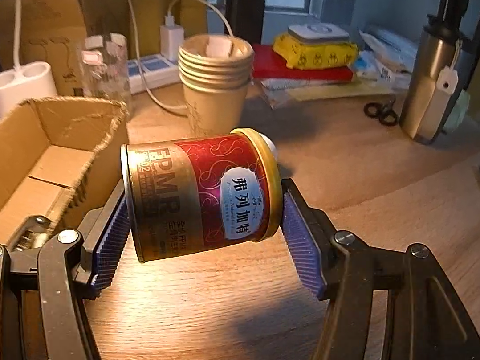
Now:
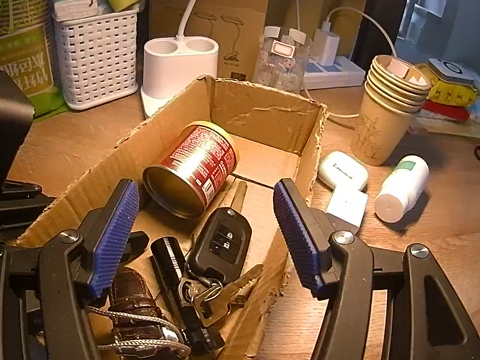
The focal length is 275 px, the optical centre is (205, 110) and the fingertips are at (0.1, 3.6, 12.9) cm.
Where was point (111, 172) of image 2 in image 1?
out of view
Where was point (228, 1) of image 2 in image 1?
[50, 24]
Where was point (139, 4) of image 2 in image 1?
out of view
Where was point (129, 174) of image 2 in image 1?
out of view
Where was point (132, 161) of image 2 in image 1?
out of view
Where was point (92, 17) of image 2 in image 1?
out of view
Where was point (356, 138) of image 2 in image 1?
[189, 126]
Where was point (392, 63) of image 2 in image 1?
[212, 42]
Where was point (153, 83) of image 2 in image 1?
[2, 114]
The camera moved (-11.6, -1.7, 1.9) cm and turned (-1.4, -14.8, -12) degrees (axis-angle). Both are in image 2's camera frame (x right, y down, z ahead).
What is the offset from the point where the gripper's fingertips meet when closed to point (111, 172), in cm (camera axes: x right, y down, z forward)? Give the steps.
Same point in image 1: out of view, so can't triangulate
Depth ≈ 17.8 cm
Right of the camera ≈ -6.4 cm
Down from the camera ≈ 4.2 cm
Offset = (right, down, depth) − fingertips = (-6.4, 4.2, 17.8) − (0.1, 3.6, 12.9) = (-6.5, 0.6, 4.9) cm
If I closed now, would that point be between the fingertips? no
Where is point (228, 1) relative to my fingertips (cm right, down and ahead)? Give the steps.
Same point in image 1: (50, 24)
Lens distortion: too large to triangulate
Depth ≈ 31.8 cm
Right of the camera ≈ 2.8 cm
Down from the camera ≈ -13.3 cm
Offset = (right, down, depth) − fingertips = (2.8, -13.3, 31.8) − (0.1, 3.6, 12.9) = (2.7, -16.9, 18.9) cm
If I closed now, would that point be between the fingertips? no
